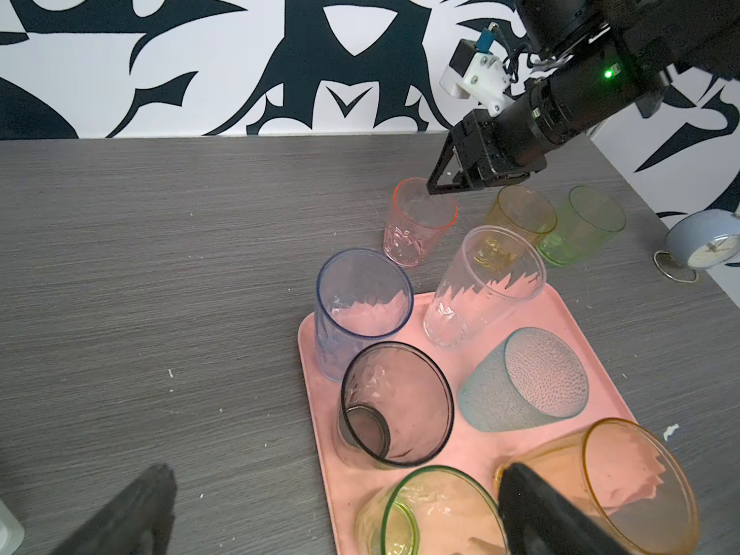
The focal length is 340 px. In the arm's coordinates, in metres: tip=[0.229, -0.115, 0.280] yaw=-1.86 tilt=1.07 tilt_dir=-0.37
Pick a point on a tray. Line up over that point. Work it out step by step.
Tray: pixel (476, 451)
Going straight down, the gripper lands at: (290, 526)
Error right in the picture ~ 0.198 m
Error up in the picture ~ 0.063 m
Picture right, in the arm's axes = (cos(yaw), sin(yaw)) = (cos(-1.86), sin(-1.86)) = (-0.285, -0.958)
Picture up, in the arm's axes = (-sin(yaw), cos(yaw)) = (0.958, -0.285)
Move = error right * picture right + error up * picture up = 0.198 * (-0.285, -0.958) + 0.063 * (0.958, -0.285) = (0.004, -0.208) m
Target = tip + move = (0.229, -0.115) + (0.004, -0.208) = (0.233, -0.323) m
Length of the move = sqrt(0.004**2 + (-0.208)**2) = 0.208 m
Lined up already (within 0.02 m)? 0.208 >= 0.02, so no
